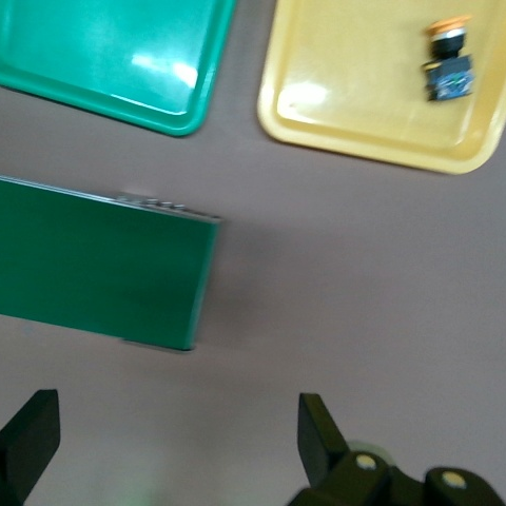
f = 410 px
> Find the left/right offset of the yellow tray near <344, 86> relative to the tips of the gripper. (in m) Roughly is fine.
The TCP must translate sideways to align with the yellow tray near <344, 86>, by 0.16 meters to the right.
> Which direction and how far sideways to align the fingertips with the green tray near <135, 62> (m)? Roughly is fine.
The side offset from the fingertips to the green tray near <135, 62> works out to 0.07 meters to the left.
> how far forward must the claw go to be level with the yellow tray near <344, 86>
(in m) Roughly is fine.
Only counting the approach direction, the yellow tray near <344, 86> is forward of the fingertip plane by 0.31 meters.
> How much more must the gripper move forward for its fingers to be level with the green tray near <135, 62> (m)? Roughly is fine.
The remaining forward travel before the fingers are even with the green tray near <135, 62> is 0.31 meters.
